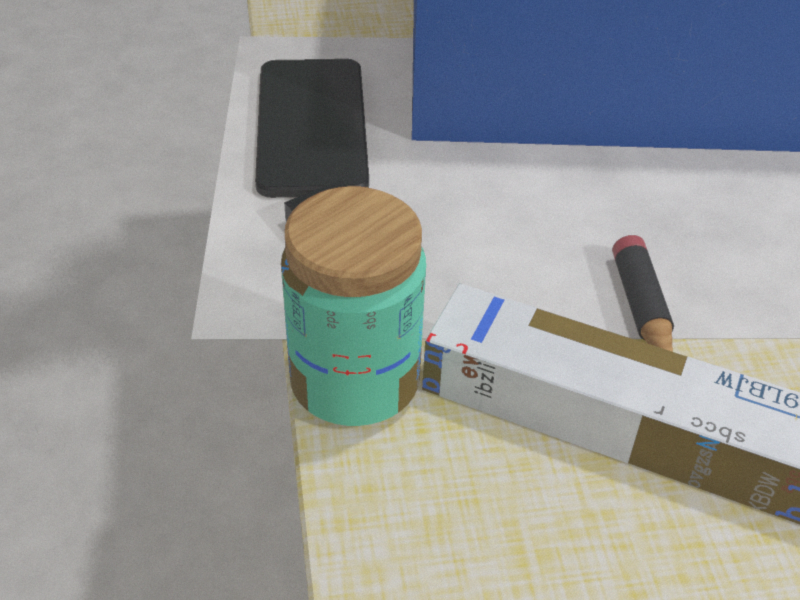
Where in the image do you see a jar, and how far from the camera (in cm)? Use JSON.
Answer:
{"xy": [353, 304], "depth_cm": 44.0}

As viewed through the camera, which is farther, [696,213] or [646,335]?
[696,213]

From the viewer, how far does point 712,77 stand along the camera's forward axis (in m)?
0.629

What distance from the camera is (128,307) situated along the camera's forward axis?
4.627 feet

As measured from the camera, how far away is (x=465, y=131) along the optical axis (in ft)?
2.166

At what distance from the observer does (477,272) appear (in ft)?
1.904

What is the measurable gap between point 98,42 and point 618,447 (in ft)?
5.350

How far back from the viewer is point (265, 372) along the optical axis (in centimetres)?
133.4

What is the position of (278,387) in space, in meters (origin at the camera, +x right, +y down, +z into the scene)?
(-0.155, 0.111, 1.317)

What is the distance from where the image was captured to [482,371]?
49.0 cm

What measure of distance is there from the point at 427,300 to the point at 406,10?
0.310m

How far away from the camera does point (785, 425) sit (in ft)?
1.510

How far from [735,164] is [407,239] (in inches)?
11.99

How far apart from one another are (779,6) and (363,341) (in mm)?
331

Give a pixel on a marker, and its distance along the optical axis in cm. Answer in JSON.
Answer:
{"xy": [643, 291], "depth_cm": 54.7}

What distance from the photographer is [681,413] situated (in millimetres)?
464

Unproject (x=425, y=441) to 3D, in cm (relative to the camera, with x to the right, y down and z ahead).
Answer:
(1.2, 6.8, 49.7)

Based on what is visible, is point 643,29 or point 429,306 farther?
point 643,29

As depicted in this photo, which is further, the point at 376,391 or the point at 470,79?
the point at 470,79
